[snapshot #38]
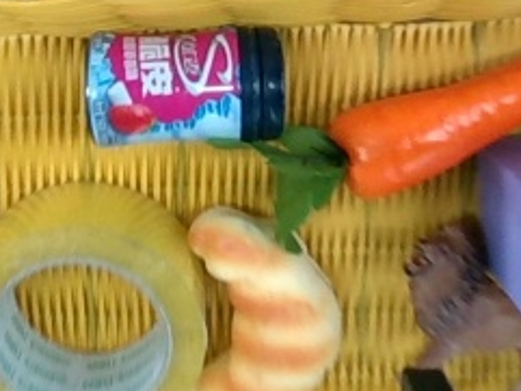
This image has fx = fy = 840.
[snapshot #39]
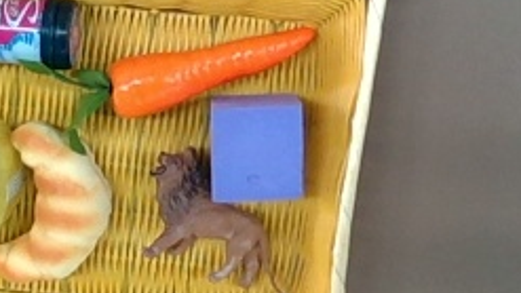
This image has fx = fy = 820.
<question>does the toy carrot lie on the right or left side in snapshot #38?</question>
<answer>right</answer>
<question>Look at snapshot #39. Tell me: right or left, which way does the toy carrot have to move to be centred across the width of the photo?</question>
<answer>right</answer>
